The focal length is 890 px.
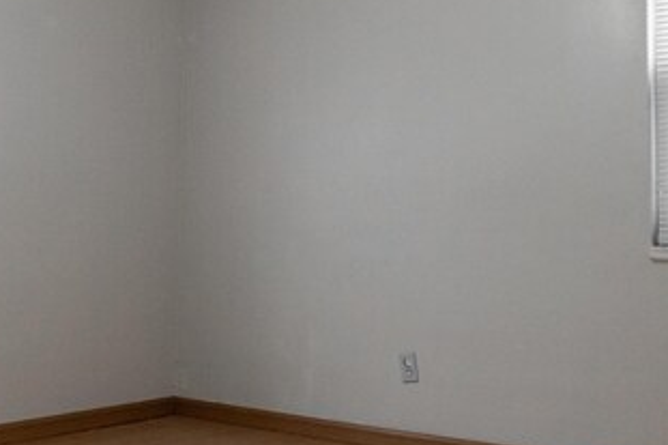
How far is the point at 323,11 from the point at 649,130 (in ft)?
6.16

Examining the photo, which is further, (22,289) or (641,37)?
(22,289)

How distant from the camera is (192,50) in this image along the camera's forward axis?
531 cm

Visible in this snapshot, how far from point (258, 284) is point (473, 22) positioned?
1.84 metres

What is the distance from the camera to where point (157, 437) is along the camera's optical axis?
15.1 feet

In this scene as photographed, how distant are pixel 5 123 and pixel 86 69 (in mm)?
604

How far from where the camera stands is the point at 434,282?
430cm

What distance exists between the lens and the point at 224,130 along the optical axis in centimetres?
515

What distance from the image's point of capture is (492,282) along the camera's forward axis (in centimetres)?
412

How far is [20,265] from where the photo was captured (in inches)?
174

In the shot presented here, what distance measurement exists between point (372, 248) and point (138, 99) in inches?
64.7

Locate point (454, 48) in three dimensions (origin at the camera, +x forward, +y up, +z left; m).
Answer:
(4.27, 0.84, -0.58)

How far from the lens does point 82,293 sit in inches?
186

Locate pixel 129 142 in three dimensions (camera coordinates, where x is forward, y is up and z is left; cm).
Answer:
(501, 45, 116)

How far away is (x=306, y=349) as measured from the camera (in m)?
4.74

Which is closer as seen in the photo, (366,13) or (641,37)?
(641,37)

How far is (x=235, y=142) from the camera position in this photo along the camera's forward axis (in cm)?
511

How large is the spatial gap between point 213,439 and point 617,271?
2.14 metres

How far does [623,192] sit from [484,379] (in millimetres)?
1053

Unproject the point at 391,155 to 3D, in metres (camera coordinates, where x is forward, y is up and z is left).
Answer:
(4.48, 0.34, -0.29)

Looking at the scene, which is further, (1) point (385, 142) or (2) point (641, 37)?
(1) point (385, 142)
